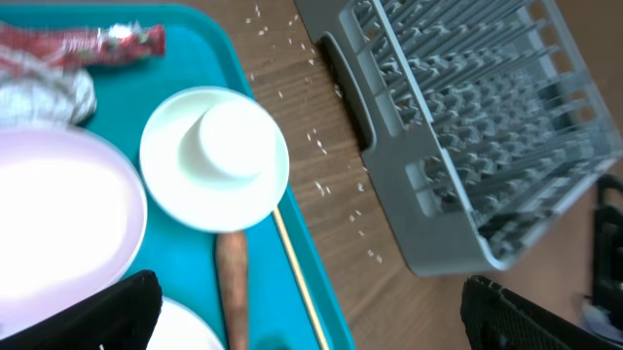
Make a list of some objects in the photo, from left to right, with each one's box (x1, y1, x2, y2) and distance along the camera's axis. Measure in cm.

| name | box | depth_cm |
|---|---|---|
| teal tray | [0, 5, 354, 350] | 31.7 |
| red candy wrapper | [0, 22, 165, 69] | 24.2 |
| pale pink bowl | [0, 127, 147, 339] | 19.1 |
| white saucer | [140, 87, 289, 232] | 21.4 |
| white saucer | [147, 298, 224, 350] | 24.4 |
| white cup | [180, 99, 276, 186] | 22.2 |
| wooden handle utensil | [216, 231, 249, 350] | 25.9 |
| wooden chopstick | [273, 208, 330, 350] | 30.7 |
| gray dish rack | [296, 0, 621, 275] | 53.1 |

